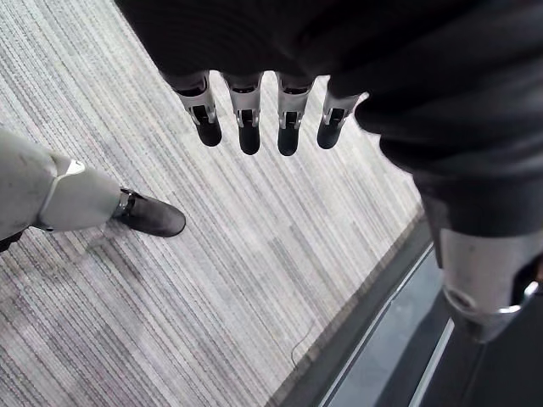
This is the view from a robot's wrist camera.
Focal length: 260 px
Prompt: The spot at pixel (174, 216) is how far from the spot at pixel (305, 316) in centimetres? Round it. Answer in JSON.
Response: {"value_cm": 37}

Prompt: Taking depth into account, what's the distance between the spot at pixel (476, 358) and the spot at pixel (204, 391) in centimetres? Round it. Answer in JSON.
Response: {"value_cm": 67}

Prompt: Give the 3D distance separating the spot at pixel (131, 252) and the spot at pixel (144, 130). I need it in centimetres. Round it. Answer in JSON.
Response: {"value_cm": 25}

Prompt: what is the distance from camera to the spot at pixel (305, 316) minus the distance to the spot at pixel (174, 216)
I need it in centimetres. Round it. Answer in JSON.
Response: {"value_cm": 10}

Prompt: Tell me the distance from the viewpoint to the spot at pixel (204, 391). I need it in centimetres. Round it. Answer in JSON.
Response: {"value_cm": 49}

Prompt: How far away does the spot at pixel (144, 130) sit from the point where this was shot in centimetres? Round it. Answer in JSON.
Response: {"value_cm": 53}

